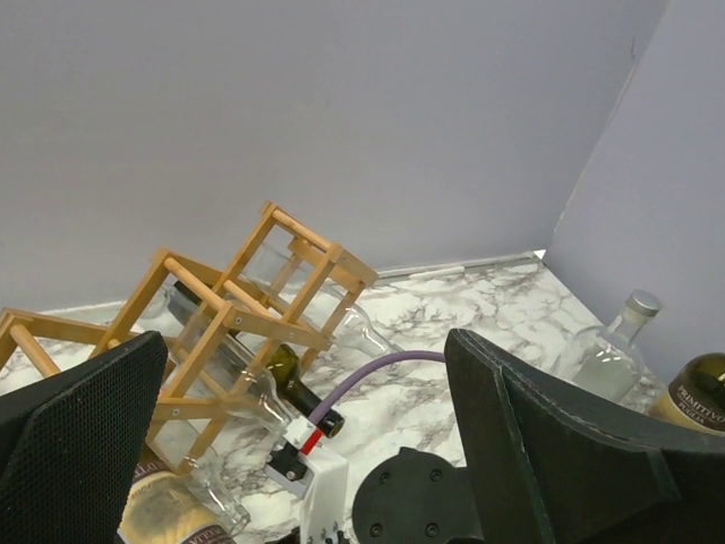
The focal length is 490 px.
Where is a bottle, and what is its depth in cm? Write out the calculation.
Location: (598, 362)
Edge pixels: (594, 326), (643, 365)
Size in the image = √((643 - 594)² + (365 - 326)²) = 63 px
Real size ≈ 7.4 cm
Depth = focal length × real size / size in the image = 490 × 7.4 / 63 = 57.6 cm
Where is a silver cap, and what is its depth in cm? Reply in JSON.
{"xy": [642, 303], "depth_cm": 54.6}
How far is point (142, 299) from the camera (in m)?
0.51
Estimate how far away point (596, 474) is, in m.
0.07
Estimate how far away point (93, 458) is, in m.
0.10
